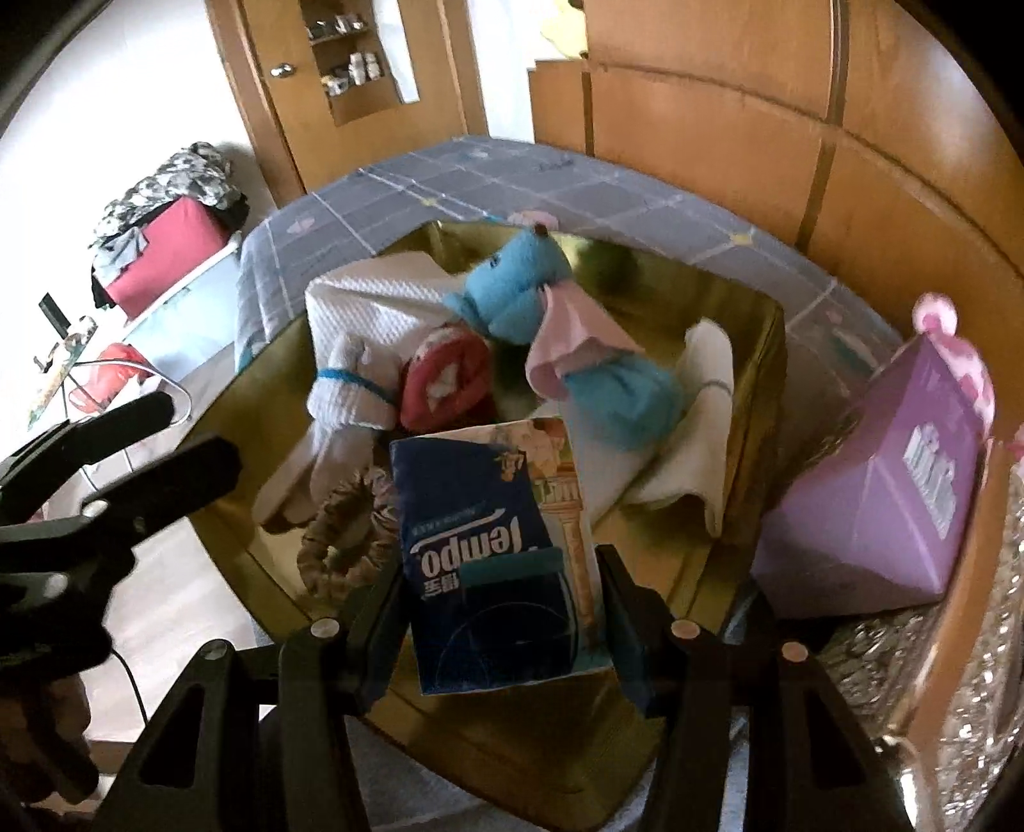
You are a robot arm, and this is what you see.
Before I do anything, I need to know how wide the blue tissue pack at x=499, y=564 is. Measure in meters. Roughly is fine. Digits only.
0.05

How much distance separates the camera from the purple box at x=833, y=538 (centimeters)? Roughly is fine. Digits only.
10

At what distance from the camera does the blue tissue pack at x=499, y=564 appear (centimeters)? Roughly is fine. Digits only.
10

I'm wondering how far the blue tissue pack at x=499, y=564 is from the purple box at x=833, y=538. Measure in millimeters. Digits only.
114

